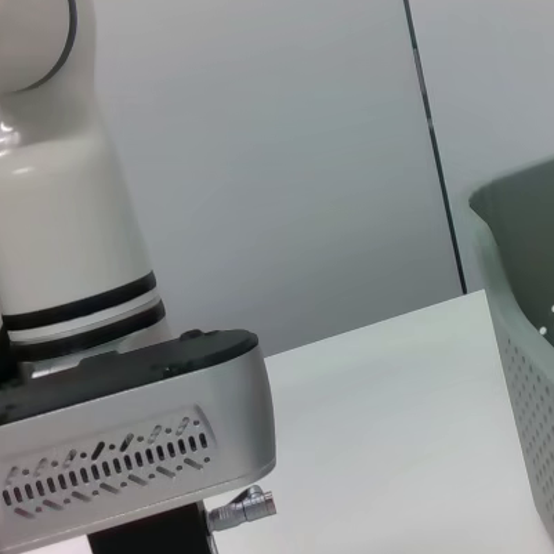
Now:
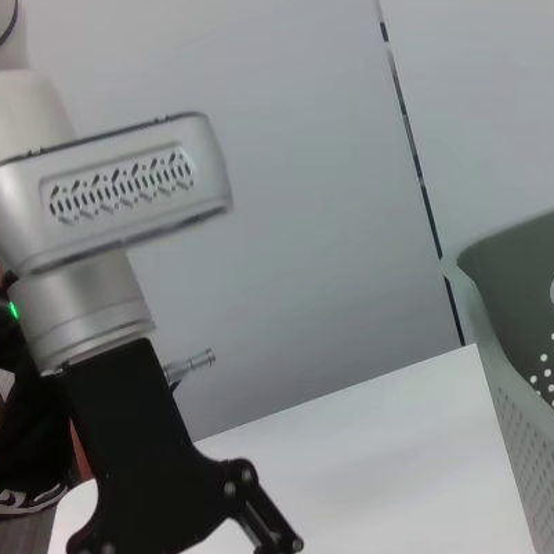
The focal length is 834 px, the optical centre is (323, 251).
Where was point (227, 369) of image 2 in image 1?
[220, 309]
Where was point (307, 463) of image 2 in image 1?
[300, 408]
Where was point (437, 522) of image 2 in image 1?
[433, 474]
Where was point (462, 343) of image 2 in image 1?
[464, 291]
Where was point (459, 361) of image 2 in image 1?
[461, 309]
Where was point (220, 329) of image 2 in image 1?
[214, 268]
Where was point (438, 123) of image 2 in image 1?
[451, 59]
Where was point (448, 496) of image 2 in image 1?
[445, 448]
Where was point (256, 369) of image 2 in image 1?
[250, 310]
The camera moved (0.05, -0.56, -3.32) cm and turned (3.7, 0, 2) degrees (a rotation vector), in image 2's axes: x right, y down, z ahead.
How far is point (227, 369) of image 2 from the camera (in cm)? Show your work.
In image 1: (220, 309)
Lens distortion: small
Corrected for the turn = (220, 309) rotated by (-3.7, 0, -2) degrees = (222, 367)
Parallax in x = 222 - 227 = -5 px, too small to triangulate
Depth by eye ≈ 86.9 cm
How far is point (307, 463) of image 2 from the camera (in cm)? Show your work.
In image 1: (300, 408)
Lens distortion: small
Corrected for the turn = (300, 408) rotated by (-3.7, 0, -2) degrees = (306, 465)
Parallax in y = 465 - 463 = 2 px, too small to triangulate
Depth by eye ≈ 67.8 cm
